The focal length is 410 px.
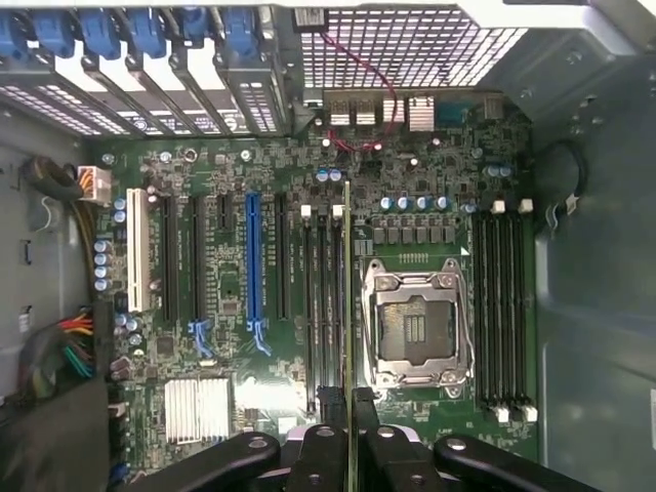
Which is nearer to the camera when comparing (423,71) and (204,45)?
(204,45)

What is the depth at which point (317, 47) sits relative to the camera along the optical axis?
205 mm

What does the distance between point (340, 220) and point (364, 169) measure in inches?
1.66

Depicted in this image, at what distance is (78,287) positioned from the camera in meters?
0.28

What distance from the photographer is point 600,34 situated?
0.17 meters

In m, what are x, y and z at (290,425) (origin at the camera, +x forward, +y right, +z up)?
(0.292, -0.027, -0.127)

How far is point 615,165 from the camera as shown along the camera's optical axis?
0.22m

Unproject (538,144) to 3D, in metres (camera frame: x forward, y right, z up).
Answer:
(0.289, 0.152, 0.077)

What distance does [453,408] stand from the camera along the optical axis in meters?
0.30

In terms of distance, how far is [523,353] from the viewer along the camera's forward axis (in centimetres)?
29.5

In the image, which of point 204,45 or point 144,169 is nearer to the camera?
point 204,45

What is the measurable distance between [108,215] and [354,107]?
0.632ft

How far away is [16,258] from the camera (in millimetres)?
226

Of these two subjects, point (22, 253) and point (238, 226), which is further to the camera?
point (238, 226)

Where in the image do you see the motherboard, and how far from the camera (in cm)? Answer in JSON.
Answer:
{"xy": [287, 163], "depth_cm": 29.5}

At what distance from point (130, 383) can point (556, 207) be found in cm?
32.5

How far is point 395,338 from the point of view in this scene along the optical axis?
0.960ft

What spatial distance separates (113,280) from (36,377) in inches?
3.34

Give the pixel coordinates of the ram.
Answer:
(346, 288)
